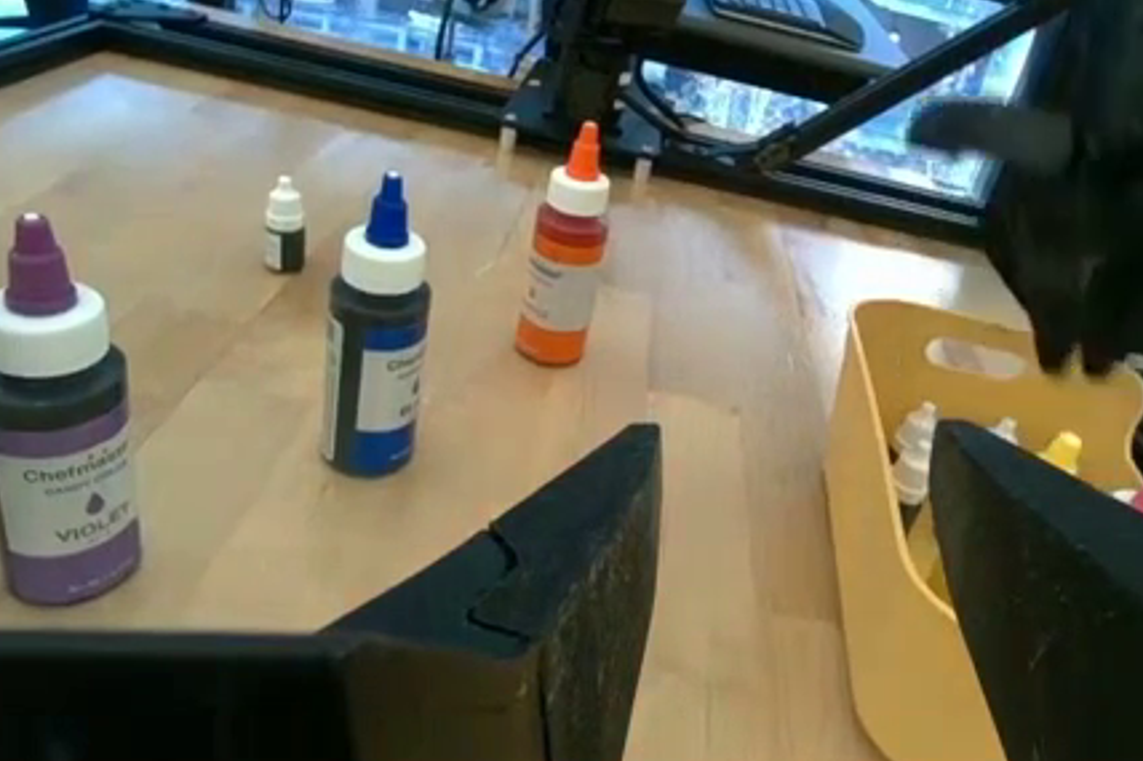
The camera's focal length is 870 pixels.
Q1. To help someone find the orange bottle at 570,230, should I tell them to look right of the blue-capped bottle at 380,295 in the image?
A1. yes

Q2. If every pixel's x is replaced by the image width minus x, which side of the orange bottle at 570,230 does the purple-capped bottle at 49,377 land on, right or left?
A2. right

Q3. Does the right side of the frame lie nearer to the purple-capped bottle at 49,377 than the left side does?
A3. no

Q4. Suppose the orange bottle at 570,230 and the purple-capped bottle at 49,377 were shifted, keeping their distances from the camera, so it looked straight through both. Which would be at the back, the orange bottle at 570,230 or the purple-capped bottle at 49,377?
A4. the orange bottle

